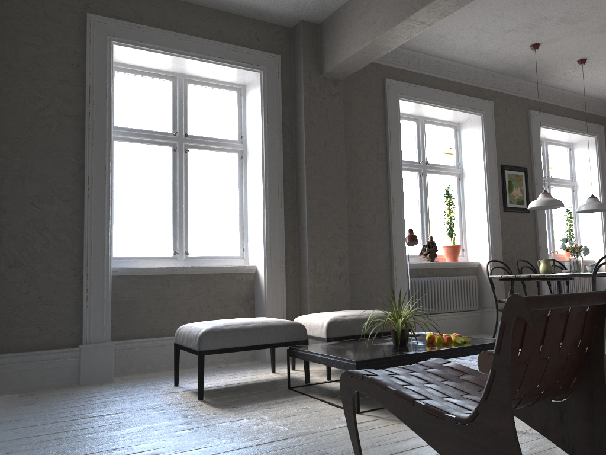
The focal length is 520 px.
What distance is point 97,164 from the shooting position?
4217 millimetres

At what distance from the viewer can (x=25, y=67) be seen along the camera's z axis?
4.04 m

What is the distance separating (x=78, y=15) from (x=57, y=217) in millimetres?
1661

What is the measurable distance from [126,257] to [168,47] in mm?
1892

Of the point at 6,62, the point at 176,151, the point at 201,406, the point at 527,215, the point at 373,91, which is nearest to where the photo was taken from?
the point at 201,406

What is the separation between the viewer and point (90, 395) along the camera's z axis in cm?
365

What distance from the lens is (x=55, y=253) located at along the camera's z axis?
4023mm

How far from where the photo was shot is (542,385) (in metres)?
1.77

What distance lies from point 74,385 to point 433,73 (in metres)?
5.01

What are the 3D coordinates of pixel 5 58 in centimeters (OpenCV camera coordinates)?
(-242, -128, 397)

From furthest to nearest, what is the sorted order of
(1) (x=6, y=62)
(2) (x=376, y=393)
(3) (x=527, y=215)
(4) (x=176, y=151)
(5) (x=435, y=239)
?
(5) (x=435, y=239) > (3) (x=527, y=215) > (4) (x=176, y=151) > (1) (x=6, y=62) > (2) (x=376, y=393)

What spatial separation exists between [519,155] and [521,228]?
38.8 inches

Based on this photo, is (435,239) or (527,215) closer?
(527,215)

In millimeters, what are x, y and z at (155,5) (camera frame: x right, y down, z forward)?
(-1500, -1957, 4617)

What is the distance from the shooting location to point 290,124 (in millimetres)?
5224

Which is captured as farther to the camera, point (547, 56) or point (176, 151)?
point (547, 56)

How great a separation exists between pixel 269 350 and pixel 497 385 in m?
3.48

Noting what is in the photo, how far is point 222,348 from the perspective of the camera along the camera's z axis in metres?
3.51

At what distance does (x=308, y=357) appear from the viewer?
11.3 ft

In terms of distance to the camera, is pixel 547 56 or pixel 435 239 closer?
pixel 547 56

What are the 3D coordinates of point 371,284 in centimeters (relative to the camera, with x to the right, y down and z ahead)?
(49, 60, 557)

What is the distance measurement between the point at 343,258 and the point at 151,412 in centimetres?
251

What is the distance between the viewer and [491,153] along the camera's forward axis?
6717mm
